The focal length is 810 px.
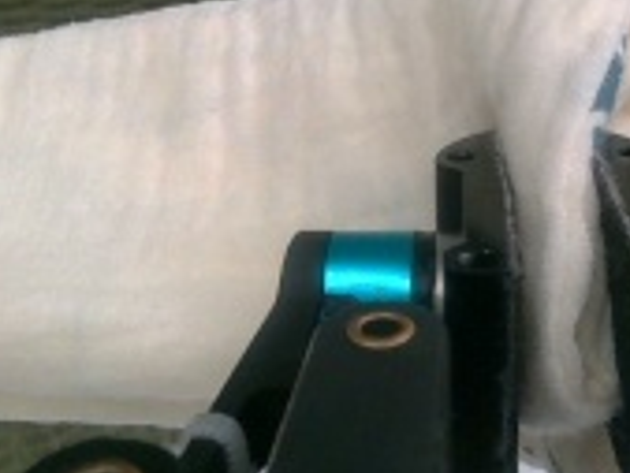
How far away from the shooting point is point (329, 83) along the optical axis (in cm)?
14.4

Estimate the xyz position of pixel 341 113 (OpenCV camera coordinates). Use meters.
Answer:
(0.005, -0.022, 0.142)

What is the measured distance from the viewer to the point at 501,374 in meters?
0.077

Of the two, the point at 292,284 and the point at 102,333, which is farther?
the point at 102,333

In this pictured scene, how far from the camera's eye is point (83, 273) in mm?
135

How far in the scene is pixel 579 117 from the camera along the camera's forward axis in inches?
3.70

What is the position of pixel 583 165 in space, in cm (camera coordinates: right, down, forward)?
(3.1, -0.8, 9.1)

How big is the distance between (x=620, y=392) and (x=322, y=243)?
0.113ft

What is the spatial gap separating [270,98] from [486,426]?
0.287ft

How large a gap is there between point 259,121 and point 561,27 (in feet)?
0.212

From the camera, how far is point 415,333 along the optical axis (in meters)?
0.066

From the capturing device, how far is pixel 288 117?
148 millimetres

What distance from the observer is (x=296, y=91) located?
14.8cm

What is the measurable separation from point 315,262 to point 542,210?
1.07 inches

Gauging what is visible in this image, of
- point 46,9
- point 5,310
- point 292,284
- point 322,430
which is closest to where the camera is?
point 322,430

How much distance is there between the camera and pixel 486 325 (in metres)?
0.076
